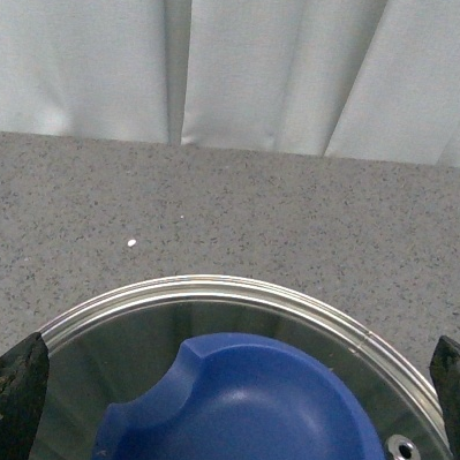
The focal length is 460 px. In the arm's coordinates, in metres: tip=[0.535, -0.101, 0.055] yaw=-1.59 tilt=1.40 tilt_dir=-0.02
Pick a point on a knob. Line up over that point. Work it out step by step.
Knob: pixel (241, 435)
Going straight down, the gripper lands at: (239, 360)
Offset right in the image ≈ 0.000 m
Offset up in the image ≈ -0.013 m
Image right, in the arm's axes = (cos(yaw), sin(yaw)) = (cos(-1.59), sin(-1.59)) = (-0.019, -1.000)
Image up, in the arm's axes = (-sin(yaw), cos(yaw)) = (1.000, -0.019)
Move = offset right × image right + offset up × image up = 0.000 × (-0.019, -1.000) + (-0.013) × (1.000, -0.019) = (-0.013, 0.000) m
Goal = tip + move = (0.535, -0.101) + (-0.013, 0.000) = (0.522, -0.101) m
Distance to move = √((-0.013)² + 0.000²) = 0.013 m
Lined up before the move (within 0.02 m)? 0.013 < 0.02, so yes
